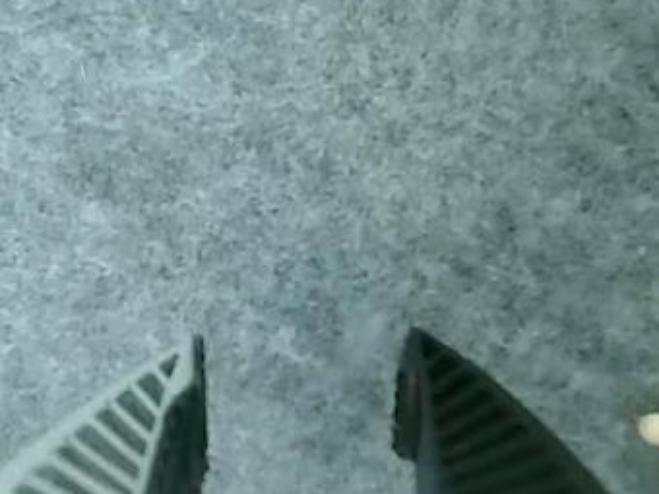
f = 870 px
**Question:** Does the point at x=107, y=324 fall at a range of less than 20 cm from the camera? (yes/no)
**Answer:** yes

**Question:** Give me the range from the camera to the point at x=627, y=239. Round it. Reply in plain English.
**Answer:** Around 16 cm.

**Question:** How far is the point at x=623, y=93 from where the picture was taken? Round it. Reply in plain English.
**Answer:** I'd say 16 cm.

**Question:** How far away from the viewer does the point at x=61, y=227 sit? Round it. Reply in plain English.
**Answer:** Roughly 15 cm from the viewpoint.

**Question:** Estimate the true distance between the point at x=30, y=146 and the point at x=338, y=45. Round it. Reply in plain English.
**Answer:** Around 6 cm, point to point.

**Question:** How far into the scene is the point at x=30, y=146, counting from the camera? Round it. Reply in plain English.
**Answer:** I'd estimate 15 cm.

